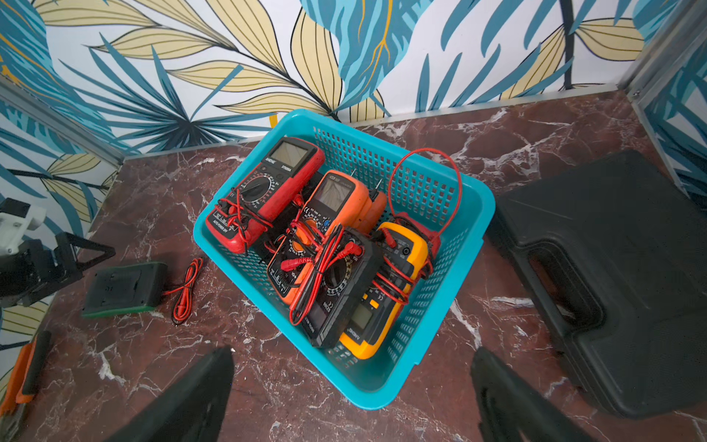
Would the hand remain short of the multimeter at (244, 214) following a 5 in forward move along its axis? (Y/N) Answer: Y
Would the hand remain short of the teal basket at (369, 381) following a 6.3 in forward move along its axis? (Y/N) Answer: N
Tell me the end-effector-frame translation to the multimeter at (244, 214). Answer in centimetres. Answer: left by 13.7 cm, down by 5.3 cm and forward by 22.8 cm
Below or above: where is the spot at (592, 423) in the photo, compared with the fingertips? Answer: below
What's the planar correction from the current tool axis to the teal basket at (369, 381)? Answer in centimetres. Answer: right by 2.2 cm and down by 17.0 cm
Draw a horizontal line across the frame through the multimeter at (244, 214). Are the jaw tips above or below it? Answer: below
